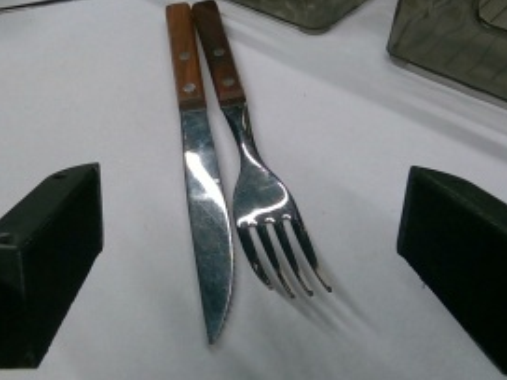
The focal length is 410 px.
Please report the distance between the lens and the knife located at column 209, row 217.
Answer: About 15.3 cm.
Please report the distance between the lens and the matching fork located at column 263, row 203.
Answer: About 15.5 cm.
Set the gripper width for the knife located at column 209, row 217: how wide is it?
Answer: About 1.3 cm.
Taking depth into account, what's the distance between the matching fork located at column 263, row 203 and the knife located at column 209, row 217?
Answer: About 2.1 cm.
